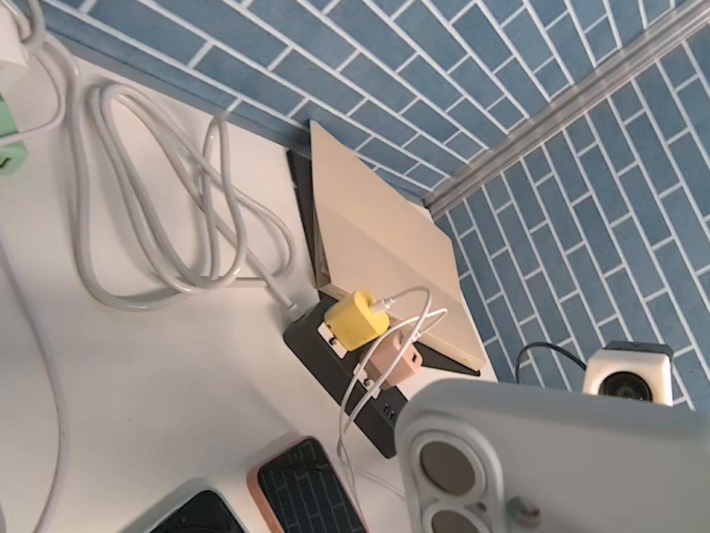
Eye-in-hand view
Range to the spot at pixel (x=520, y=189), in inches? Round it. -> approximately 33 inches
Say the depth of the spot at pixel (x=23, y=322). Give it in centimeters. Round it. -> approximately 34 centimeters
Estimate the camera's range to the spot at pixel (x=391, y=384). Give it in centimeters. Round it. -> approximately 48 centimeters
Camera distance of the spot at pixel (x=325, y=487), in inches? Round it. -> approximately 16 inches
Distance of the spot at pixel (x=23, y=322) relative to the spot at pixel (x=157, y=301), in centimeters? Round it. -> approximately 8 centimeters
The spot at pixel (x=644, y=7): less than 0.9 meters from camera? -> yes
